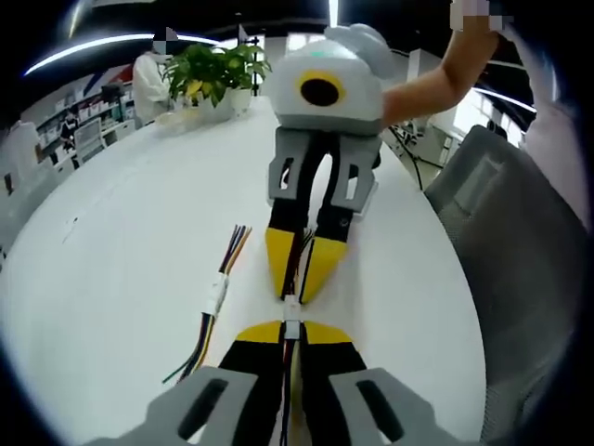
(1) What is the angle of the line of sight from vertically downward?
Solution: 49°.
